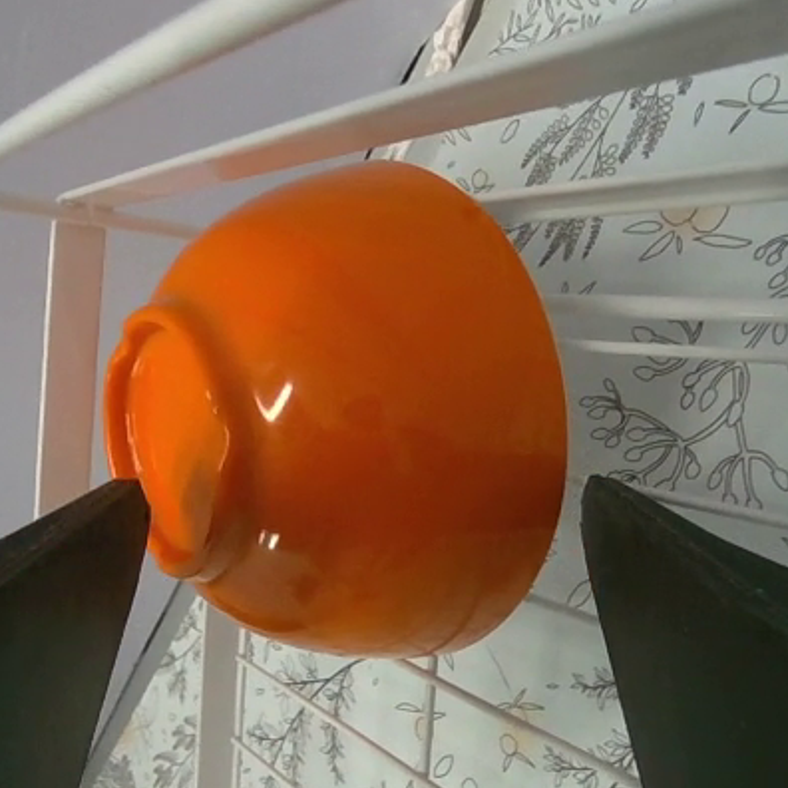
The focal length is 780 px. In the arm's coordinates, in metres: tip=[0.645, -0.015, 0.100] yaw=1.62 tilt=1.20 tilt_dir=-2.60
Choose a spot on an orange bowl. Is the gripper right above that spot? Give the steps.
Orange bowl: pixel (337, 391)
Going straight down, the gripper lands at: (363, 499)
Error right in the image ≈ 0.016 m (measured in the arm's xy plane; from this camera angle, the point appears left of the landing spot)
Error up in the image ≈ 0.018 m
Image right, in the arm's axes = (cos(yaw), sin(yaw)) = (cos(1.62), sin(1.62)) = (-0.049, 0.999)
Image up, in the arm's axes = (-sin(yaw), cos(yaw)) = (-0.999, -0.049)
Move = error right * image right + error up * image up = 0.016 * (-0.049, 0.999) + 0.018 * (-0.999, -0.049) = (-0.019, 0.015) m
Goal = tip + move = (0.645, -0.015) + (-0.019, 0.015) = (0.626, 0.000) m
Length of the move = sqrt((-0.019)^2 + 0.015^2) = 0.024 m
Lined up (within 0.02 m)? 0.024 >= 0.02, so no
